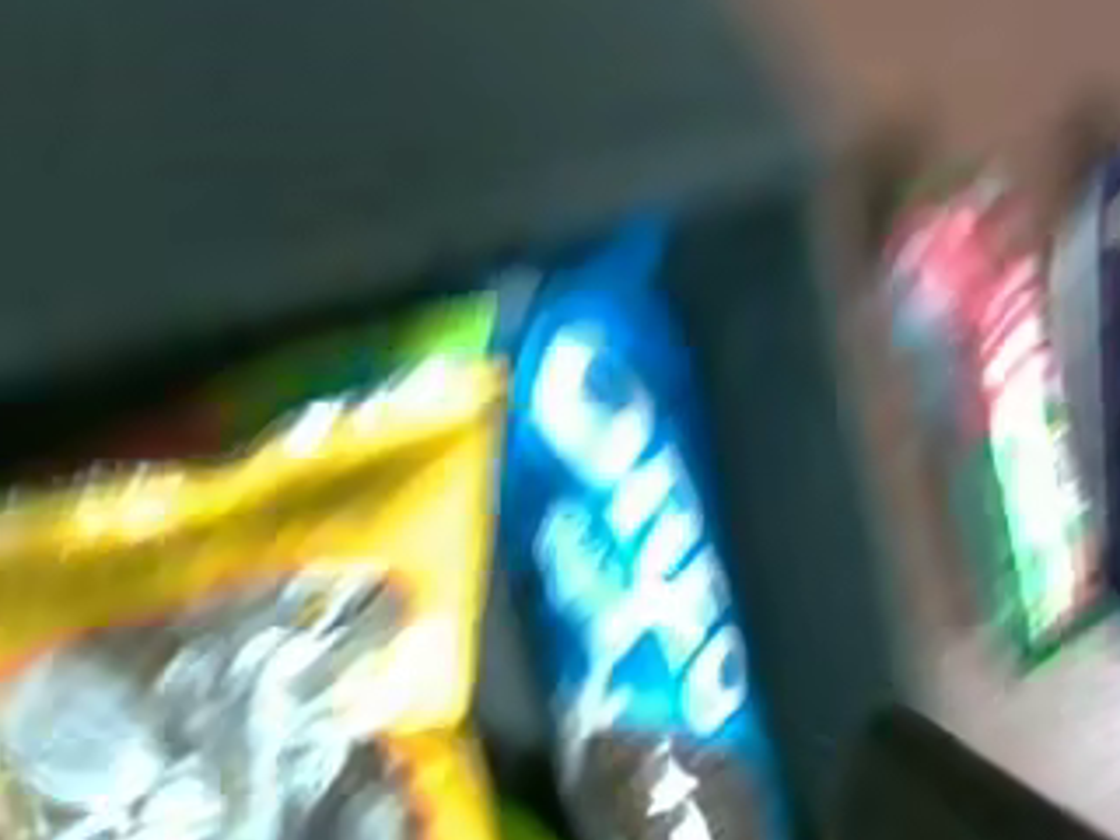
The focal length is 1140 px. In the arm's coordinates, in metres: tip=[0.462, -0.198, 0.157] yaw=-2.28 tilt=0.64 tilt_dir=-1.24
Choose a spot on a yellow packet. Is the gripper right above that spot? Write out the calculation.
Yellow packet: at (215, 747)
Spot straight below the gripper: (187, 613)
Gap right in the picture ≈ 0.007 m
Gap up in the picture ≈ -0.025 m
Picture right, in the arm's axes = (cos(yaw), sin(yaw)) = (cos(-2.28), sin(-2.28)) = (-0.651, -0.759)
Picture up, in the arm's axes = (-sin(yaw), cos(yaw)) = (0.759, -0.651)
Move = gap right * picture right + gap up * picture up = 0.007 * (-0.651, -0.759) + (-0.025) * (0.759, -0.651) = (-0.024, 0.011) m
New position = tip + move = (0.462, -0.198) + (-0.024, 0.011) = (0.438, -0.187) m
Distance to move = sqrt((-0.024)^2 + 0.011^2) = 0.026 m
Lined up (within 0.02 m)? 0.026 >= 0.02, so no
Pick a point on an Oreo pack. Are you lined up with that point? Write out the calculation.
Oreo pack: at (649, 603)
Spot straight below the gripper: (187, 613)
Gap right in the picture ≈ 0.102 m
Gap up in the picture ≈ -0.005 m
Picture right, in the arm's axes = (cos(yaw), sin(yaw)) = (cos(-2.28), sin(-2.28)) = (-0.651, -0.759)
Picture up, in the arm's axes = (-sin(yaw), cos(yaw)) = (0.759, -0.651)
Move = gap right * picture right + gap up * picture up = 0.102 * (-0.651, -0.759) + (-0.005) * (0.759, -0.651) = (-0.070, -0.074) m
New position = tip + move = (0.462, -0.198) + (-0.070, -0.074) = (0.392, -0.272) m
Distance to move = sqrt((-0.070)^2 + (-0.074)^2) = 0.102 m
Lined up (within 0.02 m)? 0.102 >= 0.02, so no
